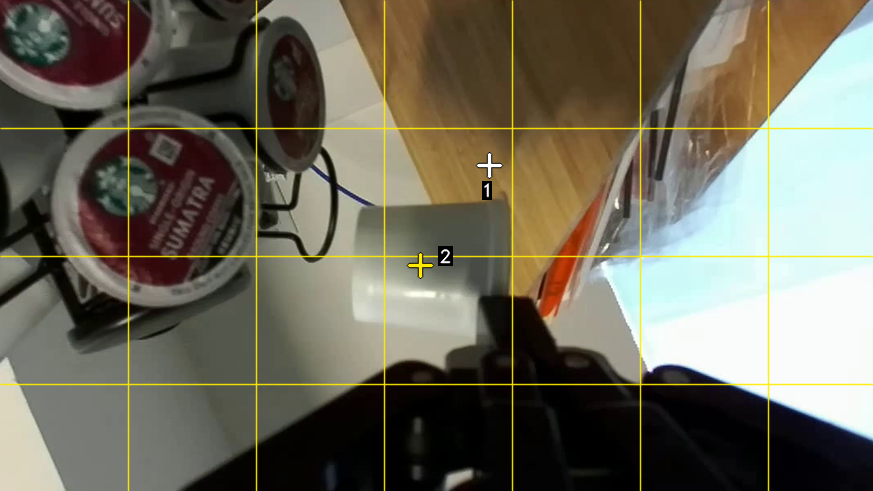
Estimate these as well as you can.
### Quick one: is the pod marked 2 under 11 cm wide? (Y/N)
Y.

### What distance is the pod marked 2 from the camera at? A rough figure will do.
~18 cm.

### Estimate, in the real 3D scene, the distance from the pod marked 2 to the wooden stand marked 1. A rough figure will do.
~13 cm.

